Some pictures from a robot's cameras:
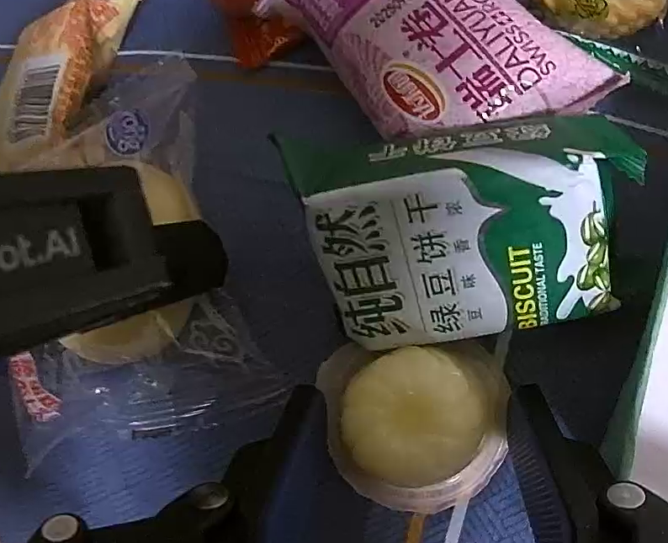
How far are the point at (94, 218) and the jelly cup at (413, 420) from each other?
approx. 0.080 m

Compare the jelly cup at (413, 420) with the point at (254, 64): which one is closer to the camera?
the jelly cup at (413, 420)

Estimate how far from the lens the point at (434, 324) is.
approx. 0.110 m

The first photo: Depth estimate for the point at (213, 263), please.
approx. 0.118 m

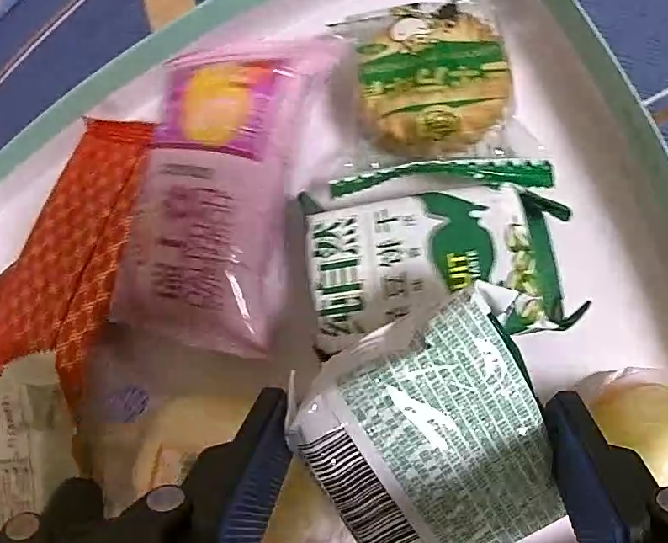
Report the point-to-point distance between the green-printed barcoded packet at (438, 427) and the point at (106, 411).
approx. 0.108 m

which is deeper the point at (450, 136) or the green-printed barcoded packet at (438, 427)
the point at (450, 136)

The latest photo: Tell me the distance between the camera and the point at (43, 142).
approx. 0.210 m

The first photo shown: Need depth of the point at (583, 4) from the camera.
approx. 0.122 m

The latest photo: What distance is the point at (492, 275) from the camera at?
approx. 0.127 m

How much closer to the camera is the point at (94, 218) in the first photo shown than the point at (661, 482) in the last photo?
0.021 m

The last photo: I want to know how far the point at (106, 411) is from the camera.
approx. 0.151 m

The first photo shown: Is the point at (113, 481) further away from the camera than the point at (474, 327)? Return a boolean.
true

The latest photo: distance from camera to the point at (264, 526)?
approx. 0.093 m

